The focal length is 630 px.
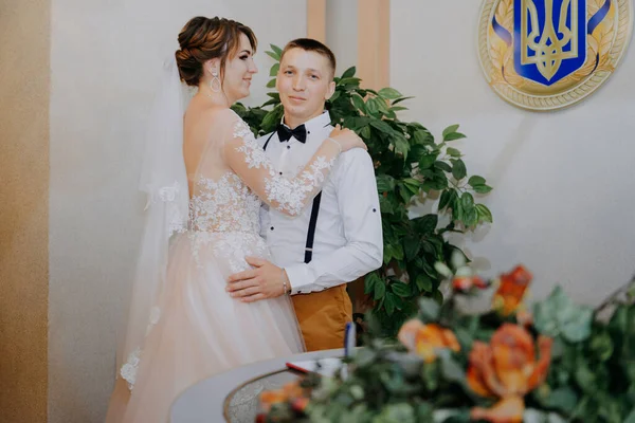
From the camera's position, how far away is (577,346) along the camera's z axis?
72 cm

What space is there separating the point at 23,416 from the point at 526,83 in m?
2.86

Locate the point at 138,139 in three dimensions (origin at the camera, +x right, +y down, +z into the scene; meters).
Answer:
(-0.87, -0.35, 3.03)

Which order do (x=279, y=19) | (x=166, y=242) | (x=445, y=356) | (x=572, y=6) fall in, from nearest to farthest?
(x=445, y=356)
(x=166, y=242)
(x=572, y=6)
(x=279, y=19)

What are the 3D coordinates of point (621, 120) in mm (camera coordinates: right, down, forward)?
(1276, -384, 2635)

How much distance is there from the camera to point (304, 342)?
7.47ft

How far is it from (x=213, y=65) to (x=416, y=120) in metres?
1.55

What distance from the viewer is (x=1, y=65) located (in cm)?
322

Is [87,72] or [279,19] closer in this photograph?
[87,72]

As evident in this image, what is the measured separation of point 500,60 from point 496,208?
723 mm

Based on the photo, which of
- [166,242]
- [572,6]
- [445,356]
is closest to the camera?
[445,356]

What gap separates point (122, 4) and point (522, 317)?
2.74 meters

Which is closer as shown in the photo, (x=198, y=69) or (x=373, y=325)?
(x=373, y=325)

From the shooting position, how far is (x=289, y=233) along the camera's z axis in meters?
2.30

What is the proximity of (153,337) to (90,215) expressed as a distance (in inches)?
44.3

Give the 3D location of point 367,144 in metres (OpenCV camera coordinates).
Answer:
(0.23, -0.31, 2.87)

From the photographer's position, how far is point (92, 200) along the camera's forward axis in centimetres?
292

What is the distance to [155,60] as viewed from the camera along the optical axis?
308 cm

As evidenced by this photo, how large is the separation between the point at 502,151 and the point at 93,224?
1980 mm

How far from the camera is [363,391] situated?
2.42 ft

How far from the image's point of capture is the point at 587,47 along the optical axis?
8.99 ft

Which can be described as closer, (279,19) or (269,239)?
(269,239)

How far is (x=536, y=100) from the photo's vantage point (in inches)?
115
